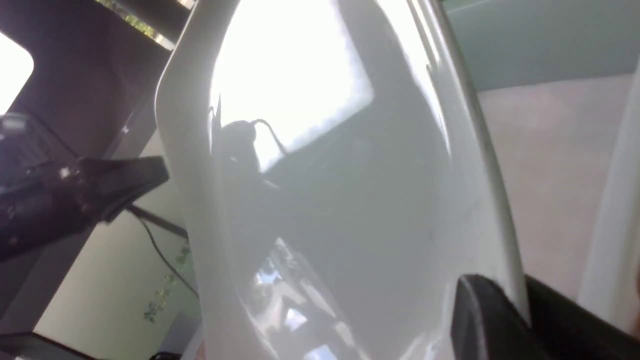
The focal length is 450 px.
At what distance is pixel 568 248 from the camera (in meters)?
0.461

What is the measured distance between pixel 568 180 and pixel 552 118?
95 millimetres

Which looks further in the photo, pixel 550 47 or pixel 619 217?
pixel 550 47

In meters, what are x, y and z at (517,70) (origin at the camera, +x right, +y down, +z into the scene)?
(0.242, -0.152, 0.585)

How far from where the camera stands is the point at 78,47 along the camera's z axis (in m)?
1.601

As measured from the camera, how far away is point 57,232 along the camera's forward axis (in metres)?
0.418

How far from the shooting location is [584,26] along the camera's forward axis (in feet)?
1.565

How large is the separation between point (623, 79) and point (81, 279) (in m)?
1.741

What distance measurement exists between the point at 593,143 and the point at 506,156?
10.2 centimetres

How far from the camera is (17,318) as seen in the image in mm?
1582

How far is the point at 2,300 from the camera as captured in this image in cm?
156.2

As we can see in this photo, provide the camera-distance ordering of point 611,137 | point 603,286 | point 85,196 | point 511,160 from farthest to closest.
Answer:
point 511,160, point 611,137, point 85,196, point 603,286

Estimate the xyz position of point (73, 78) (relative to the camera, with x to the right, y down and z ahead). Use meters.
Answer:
(-0.894, -0.383, 1.594)

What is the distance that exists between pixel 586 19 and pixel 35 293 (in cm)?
181.7

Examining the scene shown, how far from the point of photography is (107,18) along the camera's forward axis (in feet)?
5.409

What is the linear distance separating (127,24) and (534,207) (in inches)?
65.02

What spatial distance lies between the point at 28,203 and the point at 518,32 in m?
0.540

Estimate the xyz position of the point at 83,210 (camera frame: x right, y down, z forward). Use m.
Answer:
(-0.229, 0.021, 0.424)

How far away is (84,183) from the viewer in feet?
1.396

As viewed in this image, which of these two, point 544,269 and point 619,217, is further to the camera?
point 544,269

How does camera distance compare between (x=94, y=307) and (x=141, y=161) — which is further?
(x=94, y=307)

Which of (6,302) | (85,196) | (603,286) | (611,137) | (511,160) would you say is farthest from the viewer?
(6,302)

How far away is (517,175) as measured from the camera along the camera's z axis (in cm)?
55.0
